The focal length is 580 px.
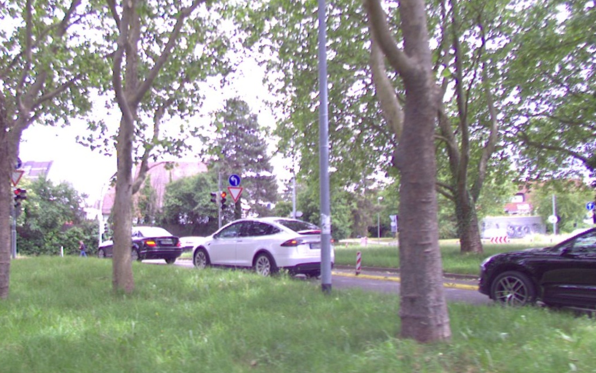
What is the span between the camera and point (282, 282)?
12.1m

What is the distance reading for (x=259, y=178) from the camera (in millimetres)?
55757

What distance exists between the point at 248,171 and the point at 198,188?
7693mm

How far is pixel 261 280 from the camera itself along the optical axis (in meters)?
12.1

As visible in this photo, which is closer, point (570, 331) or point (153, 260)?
point (570, 331)

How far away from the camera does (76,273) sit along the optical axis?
1423 cm

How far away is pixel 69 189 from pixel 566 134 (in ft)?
119

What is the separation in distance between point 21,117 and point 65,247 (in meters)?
40.4

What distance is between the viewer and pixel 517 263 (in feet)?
35.8

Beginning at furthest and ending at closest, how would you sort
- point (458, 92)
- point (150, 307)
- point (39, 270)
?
1. point (458, 92)
2. point (39, 270)
3. point (150, 307)

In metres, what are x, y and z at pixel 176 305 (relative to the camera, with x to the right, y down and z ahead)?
(-1.91, 1.81, 8.81)

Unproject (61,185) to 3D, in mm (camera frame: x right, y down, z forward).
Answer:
(-20129, -114, 47408)

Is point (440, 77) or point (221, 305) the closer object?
point (440, 77)

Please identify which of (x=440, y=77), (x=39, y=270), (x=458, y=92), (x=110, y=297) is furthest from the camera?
(x=458, y=92)

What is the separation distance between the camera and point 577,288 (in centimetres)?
982

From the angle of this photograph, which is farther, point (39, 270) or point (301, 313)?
point (39, 270)

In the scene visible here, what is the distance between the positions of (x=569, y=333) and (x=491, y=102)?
61.5 feet

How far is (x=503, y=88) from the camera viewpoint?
3104 centimetres

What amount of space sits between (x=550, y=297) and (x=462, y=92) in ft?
65.9

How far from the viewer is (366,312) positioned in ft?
28.5

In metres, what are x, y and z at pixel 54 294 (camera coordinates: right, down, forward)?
(-4.65, 2.00, 10.51)

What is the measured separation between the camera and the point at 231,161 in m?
54.3

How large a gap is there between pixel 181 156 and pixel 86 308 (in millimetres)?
4221
